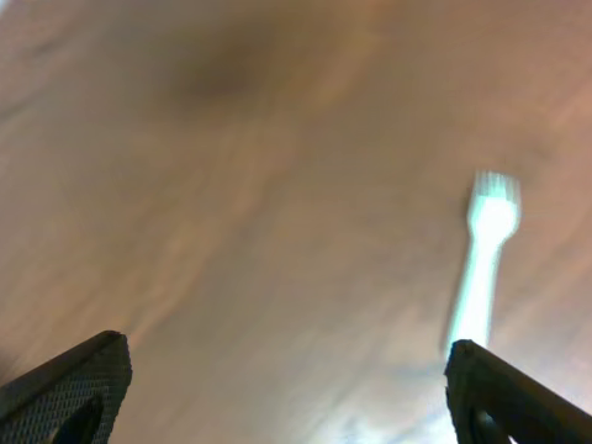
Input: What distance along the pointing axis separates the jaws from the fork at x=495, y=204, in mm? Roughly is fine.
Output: 228
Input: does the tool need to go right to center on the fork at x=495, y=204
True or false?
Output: true
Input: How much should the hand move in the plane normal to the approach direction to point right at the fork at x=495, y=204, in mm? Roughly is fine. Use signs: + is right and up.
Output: 169, -51
